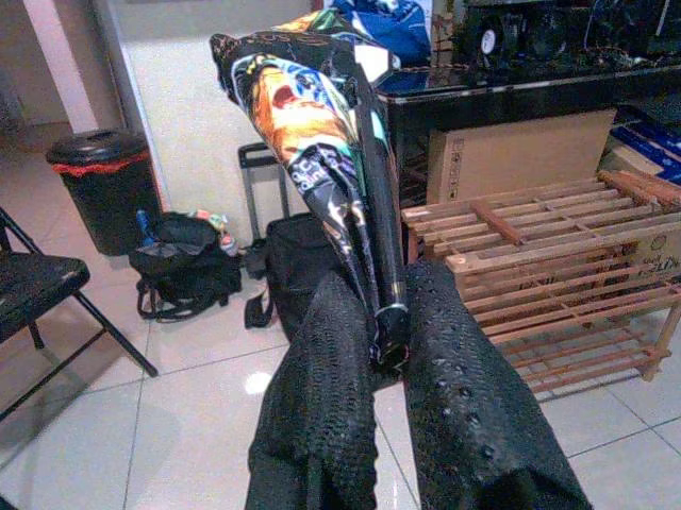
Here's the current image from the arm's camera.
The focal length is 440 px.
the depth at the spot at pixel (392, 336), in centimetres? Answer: roughly 8.3 centimetres
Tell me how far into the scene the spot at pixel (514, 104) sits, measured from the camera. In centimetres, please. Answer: roughly 87.9 centimetres
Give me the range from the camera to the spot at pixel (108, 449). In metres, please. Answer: roughly 0.933 metres
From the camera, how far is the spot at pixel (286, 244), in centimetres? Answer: roughly 124.8 centimetres
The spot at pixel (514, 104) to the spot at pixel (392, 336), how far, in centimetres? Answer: roughly 92.3 centimetres
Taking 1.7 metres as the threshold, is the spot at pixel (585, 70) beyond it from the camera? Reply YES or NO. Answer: NO
